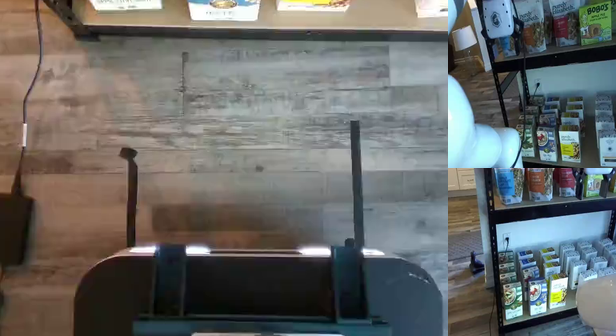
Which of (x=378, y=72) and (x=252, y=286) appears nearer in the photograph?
(x=252, y=286)

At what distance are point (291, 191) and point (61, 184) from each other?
476mm

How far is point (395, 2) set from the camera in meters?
0.925

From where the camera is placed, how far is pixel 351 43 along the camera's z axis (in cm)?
99.9

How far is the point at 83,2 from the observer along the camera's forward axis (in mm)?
929

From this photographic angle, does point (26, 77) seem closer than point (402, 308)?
No

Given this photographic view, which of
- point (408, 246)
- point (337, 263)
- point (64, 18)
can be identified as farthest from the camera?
point (408, 246)

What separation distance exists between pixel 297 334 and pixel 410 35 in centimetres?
66.3

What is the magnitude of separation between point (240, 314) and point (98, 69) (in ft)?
1.987

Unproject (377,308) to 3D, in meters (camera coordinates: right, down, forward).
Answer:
(0.207, 0.190, 0.650)

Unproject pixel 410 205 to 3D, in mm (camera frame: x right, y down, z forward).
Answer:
(377, 76, 982)

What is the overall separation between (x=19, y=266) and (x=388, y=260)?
2.391 feet

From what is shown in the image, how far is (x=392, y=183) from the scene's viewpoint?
0.984 metres

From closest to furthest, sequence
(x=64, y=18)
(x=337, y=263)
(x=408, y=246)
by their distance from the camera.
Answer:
(x=337, y=263)
(x=64, y=18)
(x=408, y=246)

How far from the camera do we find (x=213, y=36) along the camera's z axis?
980 millimetres

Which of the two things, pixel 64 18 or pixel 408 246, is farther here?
pixel 408 246

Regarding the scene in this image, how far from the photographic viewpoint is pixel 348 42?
99.8 centimetres

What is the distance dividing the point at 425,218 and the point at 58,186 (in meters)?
0.755

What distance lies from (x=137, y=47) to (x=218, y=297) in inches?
22.75

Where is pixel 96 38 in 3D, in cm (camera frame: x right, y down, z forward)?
(-26.1, -26.3, 100.0)

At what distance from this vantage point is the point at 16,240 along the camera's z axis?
38.31 inches

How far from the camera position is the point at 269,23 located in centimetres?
92.6

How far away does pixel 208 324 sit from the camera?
22.42 inches
